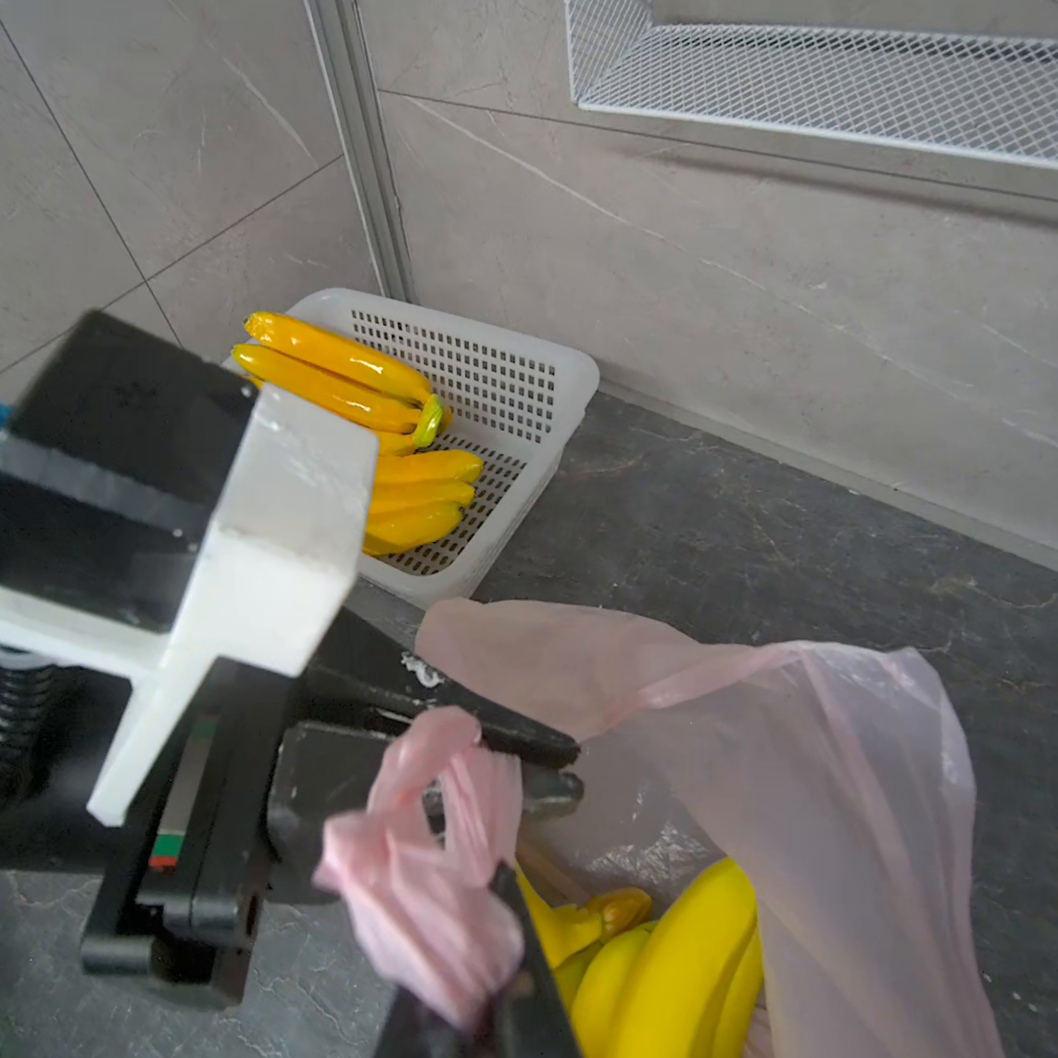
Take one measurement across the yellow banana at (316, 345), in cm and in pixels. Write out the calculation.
Real span ≈ 18.0 cm
Edge pixels: (248, 318), (431, 393)
Apparent span = √((431 - 248)² + (393 - 318)²) = 198 px
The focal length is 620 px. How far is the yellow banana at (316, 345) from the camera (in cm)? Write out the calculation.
Distance from the camera = focal length × real span / apparent span = 620 × 18.0 / 198 = 56.4 cm
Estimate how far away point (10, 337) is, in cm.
51.9
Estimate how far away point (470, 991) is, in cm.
6.7
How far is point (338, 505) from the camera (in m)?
0.09
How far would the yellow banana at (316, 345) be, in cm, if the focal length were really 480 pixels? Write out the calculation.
Distance from the camera = focal length × real span / apparent span = 480 × 18.0 / 198 = 43.6 cm
